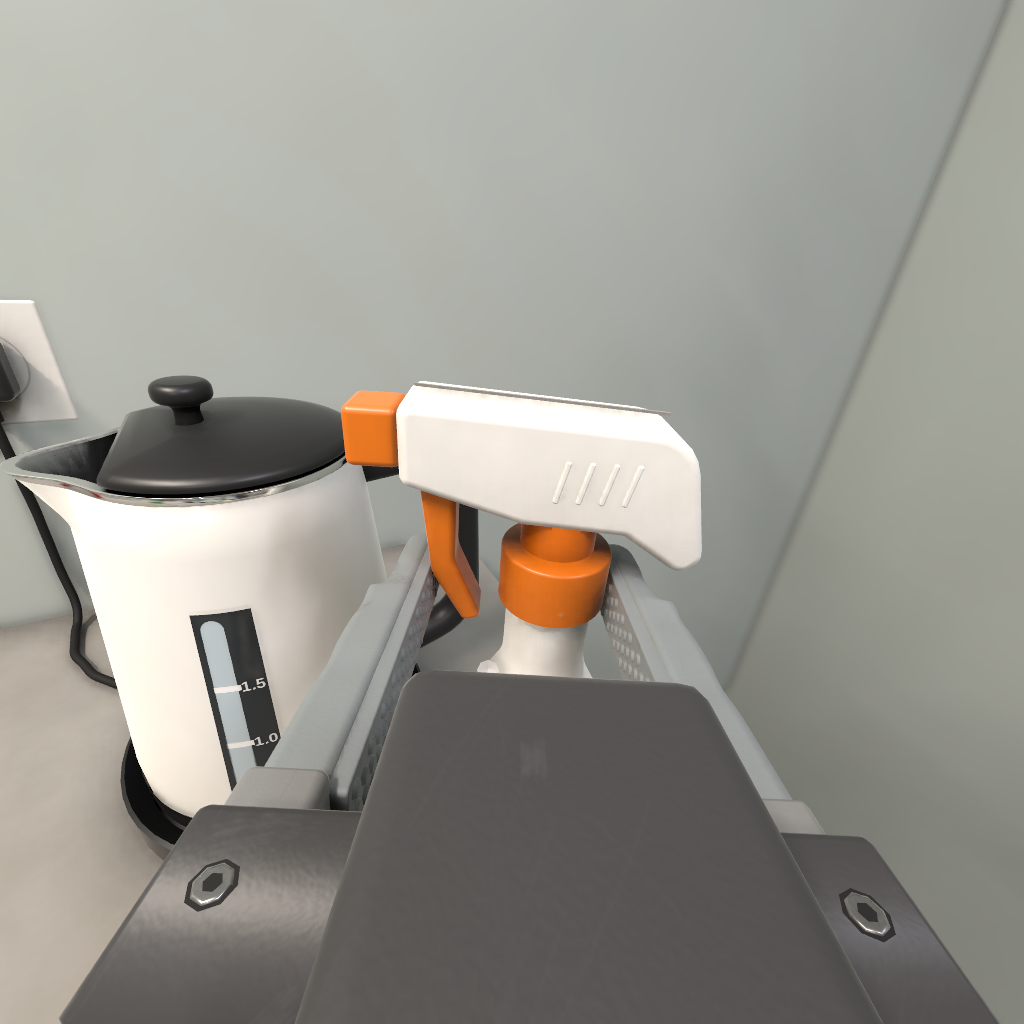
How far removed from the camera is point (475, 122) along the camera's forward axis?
0.39 metres

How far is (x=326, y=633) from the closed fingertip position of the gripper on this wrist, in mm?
120

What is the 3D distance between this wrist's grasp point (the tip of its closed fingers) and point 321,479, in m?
0.10

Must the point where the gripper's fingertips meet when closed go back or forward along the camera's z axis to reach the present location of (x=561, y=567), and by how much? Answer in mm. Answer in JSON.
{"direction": "back", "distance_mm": 37}

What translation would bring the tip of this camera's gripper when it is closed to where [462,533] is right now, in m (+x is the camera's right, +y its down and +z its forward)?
(-0.035, -0.003, 0.142)

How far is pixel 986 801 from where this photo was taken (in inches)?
30.69

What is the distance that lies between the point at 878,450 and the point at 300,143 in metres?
0.94

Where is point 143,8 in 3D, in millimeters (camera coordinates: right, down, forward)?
(-220, -301, 285)

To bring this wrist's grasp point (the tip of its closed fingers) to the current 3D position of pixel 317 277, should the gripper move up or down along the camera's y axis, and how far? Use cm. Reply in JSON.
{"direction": "up", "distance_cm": 20.9}

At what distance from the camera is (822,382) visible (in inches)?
31.58

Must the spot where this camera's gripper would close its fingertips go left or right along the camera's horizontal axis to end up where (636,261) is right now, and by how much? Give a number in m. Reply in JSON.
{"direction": "right", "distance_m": 0.135}

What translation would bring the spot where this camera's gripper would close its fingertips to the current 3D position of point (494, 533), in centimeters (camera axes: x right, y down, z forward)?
(-2.5, 1.0, 43.8)

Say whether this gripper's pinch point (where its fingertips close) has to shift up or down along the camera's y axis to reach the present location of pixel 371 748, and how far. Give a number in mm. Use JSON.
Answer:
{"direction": "down", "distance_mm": 23}

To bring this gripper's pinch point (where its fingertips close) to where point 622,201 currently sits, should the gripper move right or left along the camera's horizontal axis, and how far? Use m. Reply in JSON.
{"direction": "right", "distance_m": 0.110}

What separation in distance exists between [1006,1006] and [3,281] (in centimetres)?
160.5

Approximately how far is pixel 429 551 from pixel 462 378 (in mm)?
384

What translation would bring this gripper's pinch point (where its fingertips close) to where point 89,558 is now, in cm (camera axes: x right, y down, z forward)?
(-18.0, 0.2, 3.3)

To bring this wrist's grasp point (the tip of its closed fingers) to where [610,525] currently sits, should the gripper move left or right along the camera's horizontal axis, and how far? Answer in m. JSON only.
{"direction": "right", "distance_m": 0.024}

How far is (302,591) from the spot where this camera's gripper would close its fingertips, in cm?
11.0

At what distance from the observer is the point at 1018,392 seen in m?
0.66
